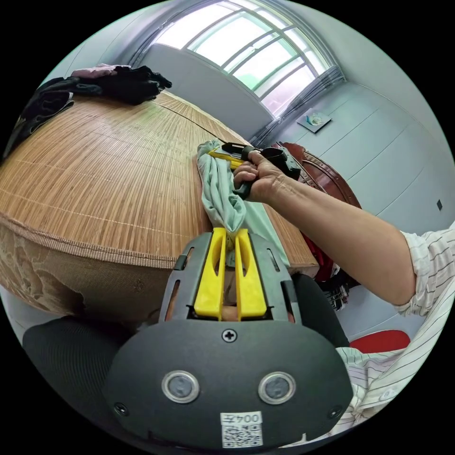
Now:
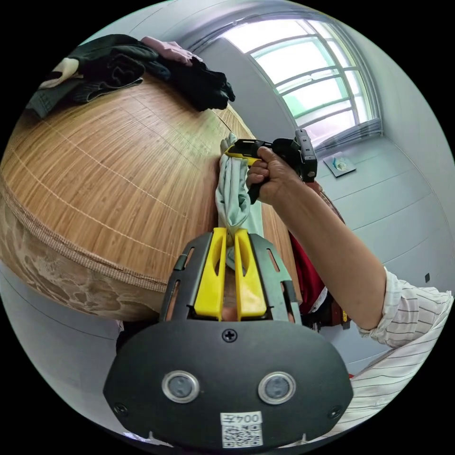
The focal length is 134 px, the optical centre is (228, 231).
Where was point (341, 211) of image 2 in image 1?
[331, 164]
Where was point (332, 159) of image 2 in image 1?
[305, 118]
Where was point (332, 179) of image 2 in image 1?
[312, 136]
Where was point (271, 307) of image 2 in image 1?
on the gripper
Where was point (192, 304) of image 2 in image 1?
on the gripper
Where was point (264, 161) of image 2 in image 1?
moved
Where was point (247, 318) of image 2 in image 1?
on the gripper
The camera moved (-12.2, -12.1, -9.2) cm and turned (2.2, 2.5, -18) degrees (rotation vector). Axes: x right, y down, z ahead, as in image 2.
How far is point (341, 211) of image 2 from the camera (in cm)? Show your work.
Same point in image 1: (331, 164)
Lens distortion: too large to triangulate
Estimated depth: about 186.6 cm
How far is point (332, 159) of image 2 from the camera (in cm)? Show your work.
Same point in image 1: (305, 118)
Lens distortion: too large to triangulate
Estimated depth: about 220.5 cm
